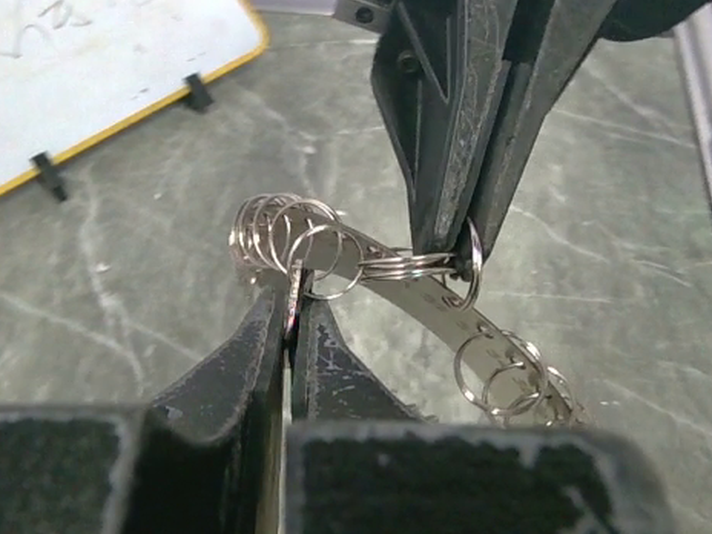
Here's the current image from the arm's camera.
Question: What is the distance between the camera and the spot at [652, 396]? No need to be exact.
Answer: 15 in

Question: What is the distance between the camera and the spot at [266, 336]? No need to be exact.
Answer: 4 in

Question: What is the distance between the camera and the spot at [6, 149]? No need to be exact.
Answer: 18 in

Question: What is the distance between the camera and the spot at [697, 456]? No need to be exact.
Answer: 14 in

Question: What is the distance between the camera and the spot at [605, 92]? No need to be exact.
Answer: 21 in

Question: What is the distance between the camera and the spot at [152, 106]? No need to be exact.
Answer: 20 in

